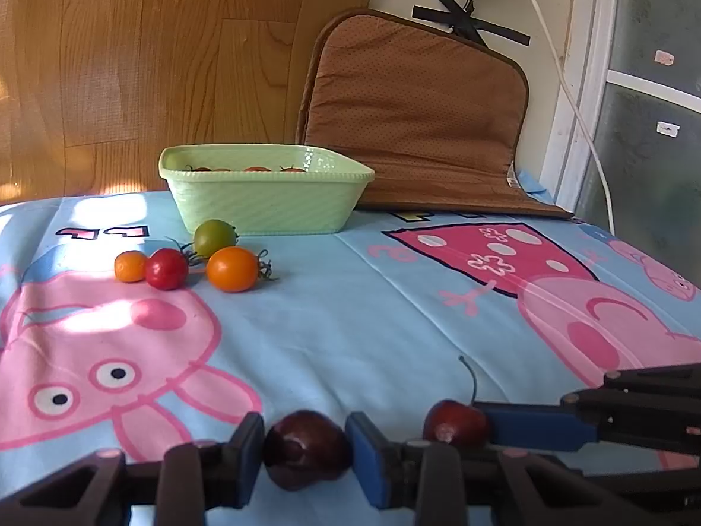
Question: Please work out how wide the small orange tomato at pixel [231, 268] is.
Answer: 31 mm.

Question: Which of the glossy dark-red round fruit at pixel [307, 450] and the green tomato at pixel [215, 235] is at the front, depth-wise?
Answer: The glossy dark-red round fruit.

